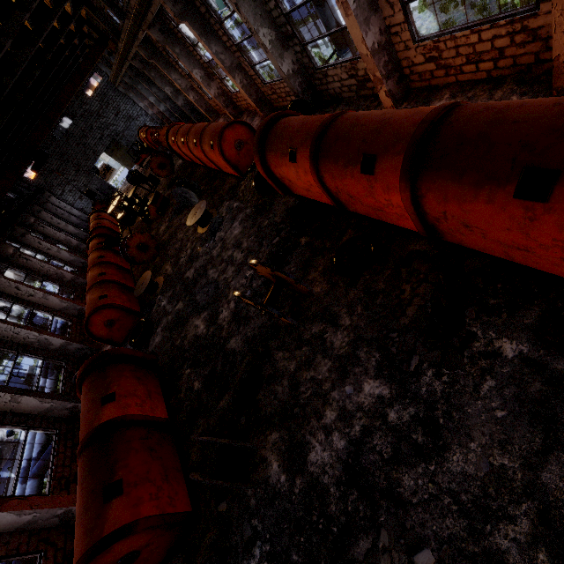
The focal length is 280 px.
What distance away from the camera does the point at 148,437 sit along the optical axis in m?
8.23

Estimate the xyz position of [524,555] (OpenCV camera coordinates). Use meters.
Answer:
(3.13, 3.53, 3.64)

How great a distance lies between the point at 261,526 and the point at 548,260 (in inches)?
290

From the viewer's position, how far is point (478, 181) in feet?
14.1

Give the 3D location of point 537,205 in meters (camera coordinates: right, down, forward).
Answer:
(3.44, -1.03, 3.80)

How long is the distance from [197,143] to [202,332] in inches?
439

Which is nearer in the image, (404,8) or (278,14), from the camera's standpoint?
(404,8)

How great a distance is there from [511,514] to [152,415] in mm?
9049

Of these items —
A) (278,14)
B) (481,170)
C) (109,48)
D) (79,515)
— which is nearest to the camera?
(481,170)

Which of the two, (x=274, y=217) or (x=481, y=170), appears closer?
(x=481, y=170)

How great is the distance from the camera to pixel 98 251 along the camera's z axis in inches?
782

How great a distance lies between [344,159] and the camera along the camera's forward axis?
6.58m

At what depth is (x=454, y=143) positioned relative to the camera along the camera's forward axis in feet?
14.9

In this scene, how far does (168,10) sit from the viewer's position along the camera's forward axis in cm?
1222

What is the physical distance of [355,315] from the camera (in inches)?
267

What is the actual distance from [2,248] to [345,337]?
24634 millimetres

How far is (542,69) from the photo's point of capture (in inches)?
251

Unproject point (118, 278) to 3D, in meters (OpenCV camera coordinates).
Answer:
(-9.85, -0.24, 16.98)

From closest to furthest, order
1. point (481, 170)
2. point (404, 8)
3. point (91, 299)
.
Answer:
point (481, 170)
point (404, 8)
point (91, 299)

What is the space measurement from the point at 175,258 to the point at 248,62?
1052 centimetres

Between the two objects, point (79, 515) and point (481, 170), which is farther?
point (79, 515)

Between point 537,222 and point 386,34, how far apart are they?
729cm

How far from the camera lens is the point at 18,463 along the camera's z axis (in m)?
9.85
